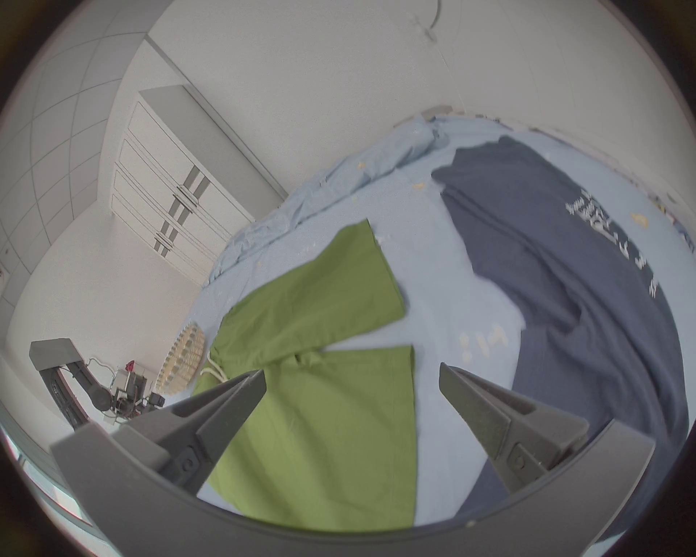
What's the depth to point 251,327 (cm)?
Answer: 33.0 cm or so.
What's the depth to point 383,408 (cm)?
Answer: 16.6 cm or so.
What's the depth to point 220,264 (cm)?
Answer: 101.5 cm or so.
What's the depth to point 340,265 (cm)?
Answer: 36.5 cm or so.
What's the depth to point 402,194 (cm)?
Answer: 42.2 cm or so.
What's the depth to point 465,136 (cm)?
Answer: 44.3 cm or so.
